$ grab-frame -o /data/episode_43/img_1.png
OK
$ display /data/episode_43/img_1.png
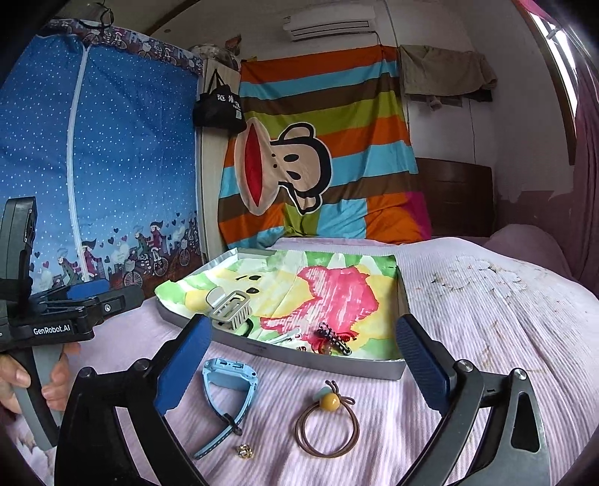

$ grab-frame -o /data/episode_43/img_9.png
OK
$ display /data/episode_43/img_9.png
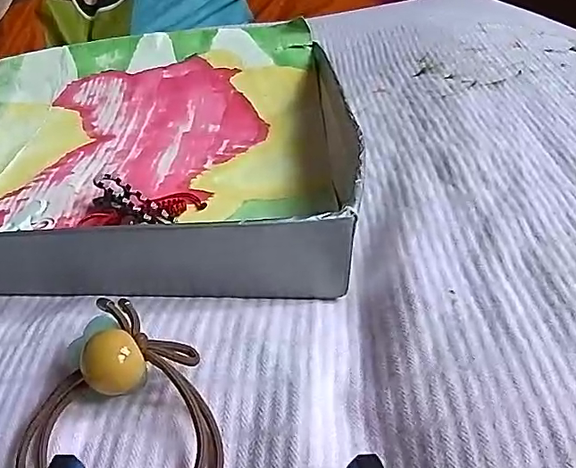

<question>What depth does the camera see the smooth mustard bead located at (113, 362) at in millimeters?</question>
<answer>135 mm</answer>
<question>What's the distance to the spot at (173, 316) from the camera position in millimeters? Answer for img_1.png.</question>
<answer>273 mm</answer>
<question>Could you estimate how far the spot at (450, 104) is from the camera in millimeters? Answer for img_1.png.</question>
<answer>1159 mm</answer>
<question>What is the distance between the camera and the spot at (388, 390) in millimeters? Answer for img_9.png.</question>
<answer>143 mm</answer>
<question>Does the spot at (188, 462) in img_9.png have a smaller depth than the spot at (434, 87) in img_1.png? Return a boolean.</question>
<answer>true</answer>
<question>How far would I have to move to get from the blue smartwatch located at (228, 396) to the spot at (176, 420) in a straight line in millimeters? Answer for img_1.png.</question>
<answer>62 mm</answer>
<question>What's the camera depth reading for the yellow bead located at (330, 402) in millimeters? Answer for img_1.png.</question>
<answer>165 mm</answer>
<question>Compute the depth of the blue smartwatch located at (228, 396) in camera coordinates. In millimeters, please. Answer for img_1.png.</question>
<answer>189 mm</answer>
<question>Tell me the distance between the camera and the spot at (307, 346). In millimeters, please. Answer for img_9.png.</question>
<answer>164 mm</answer>
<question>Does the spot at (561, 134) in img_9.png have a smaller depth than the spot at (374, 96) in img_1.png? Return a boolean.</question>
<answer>true</answer>
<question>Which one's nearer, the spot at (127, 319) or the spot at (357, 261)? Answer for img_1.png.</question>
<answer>the spot at (127, 319)</answer>
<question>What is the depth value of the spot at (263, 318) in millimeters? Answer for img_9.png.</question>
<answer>178 mm</answer>
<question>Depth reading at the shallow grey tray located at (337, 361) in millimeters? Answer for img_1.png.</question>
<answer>209 mm</answer>
